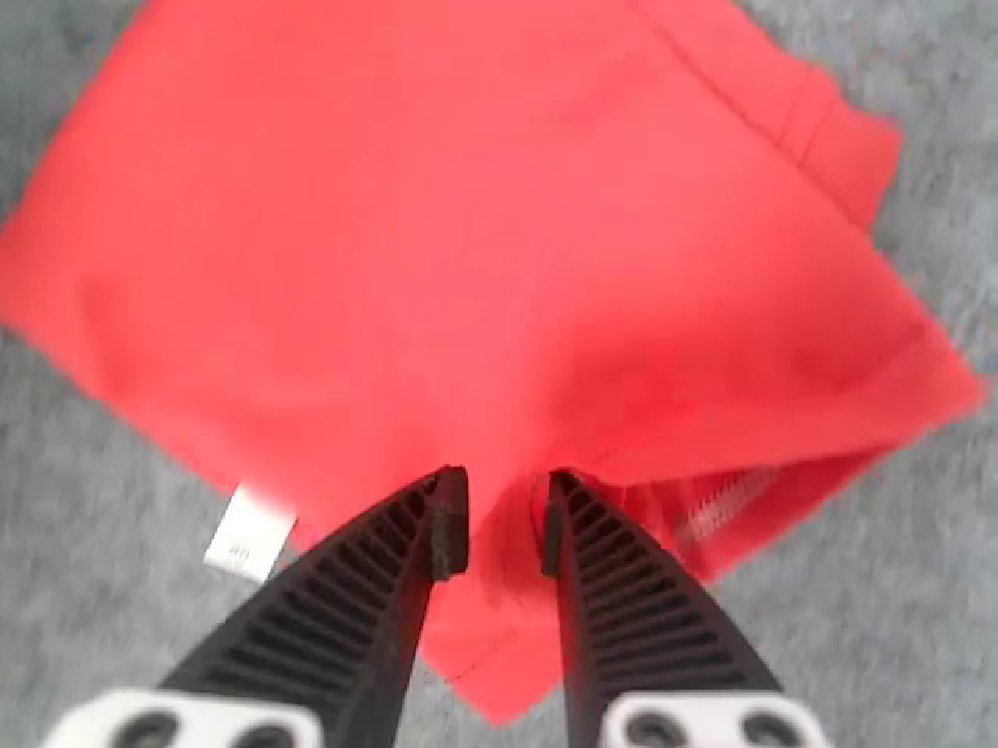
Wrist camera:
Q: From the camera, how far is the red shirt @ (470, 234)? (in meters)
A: 0.171 m
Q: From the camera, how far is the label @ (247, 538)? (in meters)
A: 0.181 m
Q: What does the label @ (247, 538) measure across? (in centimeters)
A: 1.7 cm
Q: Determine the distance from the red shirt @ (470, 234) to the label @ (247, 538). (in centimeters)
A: 9.6 cm
